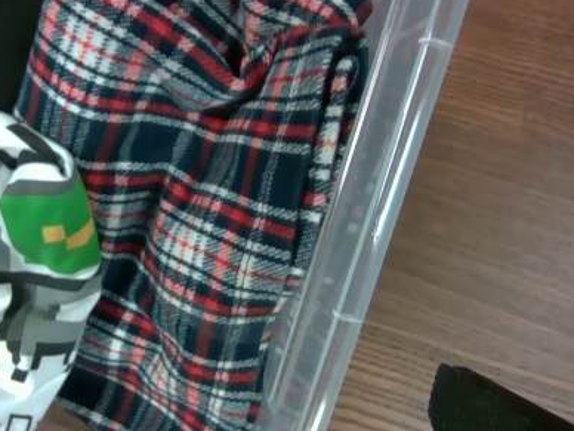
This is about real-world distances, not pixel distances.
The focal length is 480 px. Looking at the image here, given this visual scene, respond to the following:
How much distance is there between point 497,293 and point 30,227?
0.795 feet

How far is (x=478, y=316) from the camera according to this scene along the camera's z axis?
0.283 m

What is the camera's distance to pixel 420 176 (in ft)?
0.901

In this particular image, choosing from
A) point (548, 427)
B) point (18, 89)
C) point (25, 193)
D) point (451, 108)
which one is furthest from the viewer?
point (451, 108)

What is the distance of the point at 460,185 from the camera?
27.5 centimetres

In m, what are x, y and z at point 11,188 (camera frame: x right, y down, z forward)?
(-0.109, -0.011, 0.176)

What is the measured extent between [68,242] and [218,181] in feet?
0.226

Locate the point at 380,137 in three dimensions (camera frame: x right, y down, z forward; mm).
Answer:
(31, -26, 168)

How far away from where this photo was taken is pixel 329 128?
0.178m

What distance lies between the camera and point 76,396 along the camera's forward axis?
0.767ft

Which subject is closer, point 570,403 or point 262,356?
point 262,356

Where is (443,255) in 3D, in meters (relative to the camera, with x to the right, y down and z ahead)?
(0.084, 0.022, 0.279)

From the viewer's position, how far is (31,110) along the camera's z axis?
191mm

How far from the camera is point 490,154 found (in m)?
0.273

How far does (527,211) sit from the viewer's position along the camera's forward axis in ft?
0.908

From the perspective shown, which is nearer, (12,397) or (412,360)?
(12,397)

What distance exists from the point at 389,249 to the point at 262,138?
0.122 metres

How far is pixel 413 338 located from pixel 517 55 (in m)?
0.160

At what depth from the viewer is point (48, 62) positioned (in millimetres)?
183

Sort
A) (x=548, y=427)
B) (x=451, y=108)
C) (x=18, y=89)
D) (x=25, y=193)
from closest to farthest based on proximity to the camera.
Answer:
(x=548, y=427) → (x=25, y=193) → (x=18, y=89) → (x=451, y=108)

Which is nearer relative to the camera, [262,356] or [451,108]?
[262,356]

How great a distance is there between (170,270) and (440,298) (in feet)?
0.515

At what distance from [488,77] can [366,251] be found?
0.153 m
